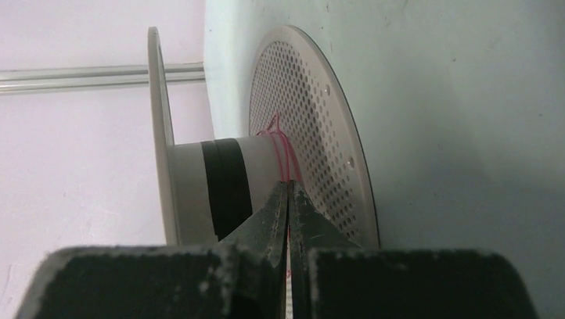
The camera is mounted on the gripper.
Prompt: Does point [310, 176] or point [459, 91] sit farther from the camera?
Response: Point [310, 176].

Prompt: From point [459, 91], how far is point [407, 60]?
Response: ~19 millimetres.

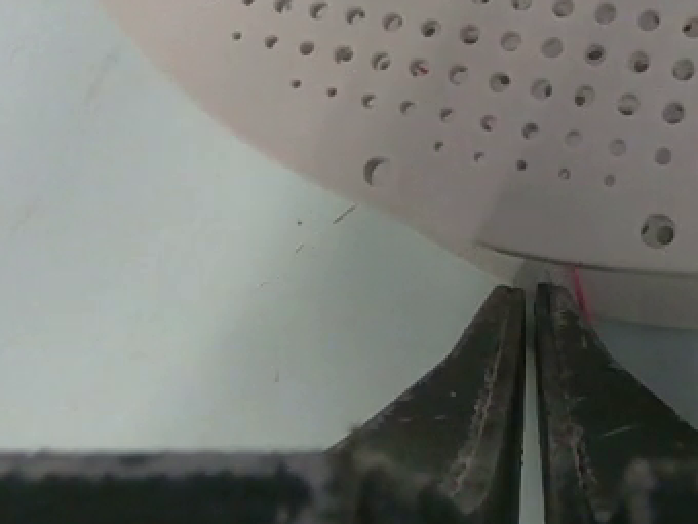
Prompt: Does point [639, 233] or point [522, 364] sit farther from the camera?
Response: Point [522, 364].

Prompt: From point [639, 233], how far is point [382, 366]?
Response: ~84 millimetres.

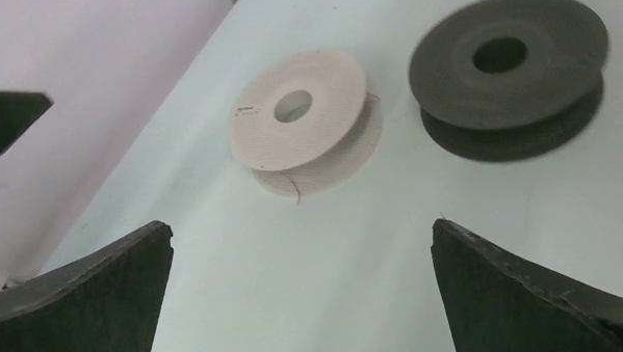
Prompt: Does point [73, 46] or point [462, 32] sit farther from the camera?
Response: Point [73, 46].

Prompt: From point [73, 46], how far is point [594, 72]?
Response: ~757 millimetres.

